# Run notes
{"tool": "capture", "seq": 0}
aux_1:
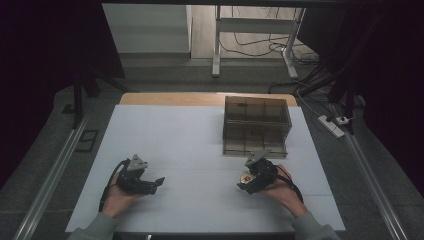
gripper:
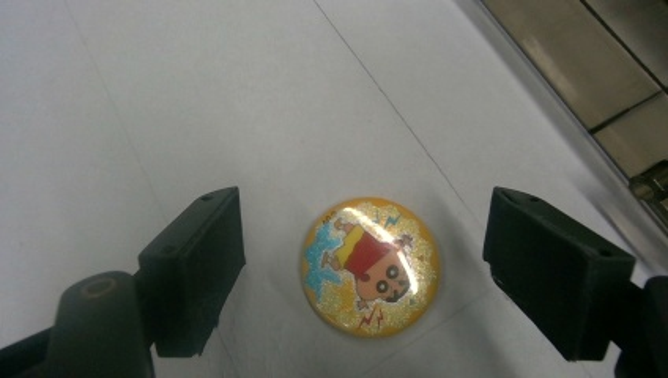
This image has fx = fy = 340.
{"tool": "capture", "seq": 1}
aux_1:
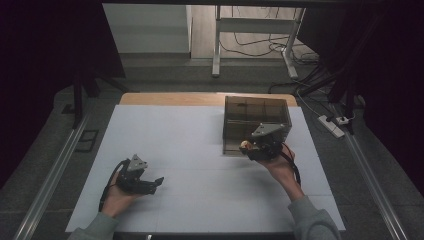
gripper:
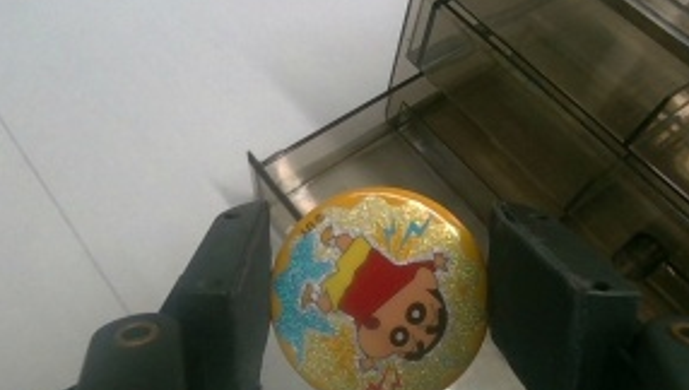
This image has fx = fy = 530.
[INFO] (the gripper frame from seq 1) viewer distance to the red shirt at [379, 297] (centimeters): 8.5
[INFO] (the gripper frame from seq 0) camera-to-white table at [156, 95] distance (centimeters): 13.2
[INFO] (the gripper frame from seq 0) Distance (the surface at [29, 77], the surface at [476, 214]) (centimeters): 17.9
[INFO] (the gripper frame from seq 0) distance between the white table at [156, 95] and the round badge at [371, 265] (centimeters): 10.4
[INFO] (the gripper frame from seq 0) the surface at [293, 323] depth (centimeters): 10.9
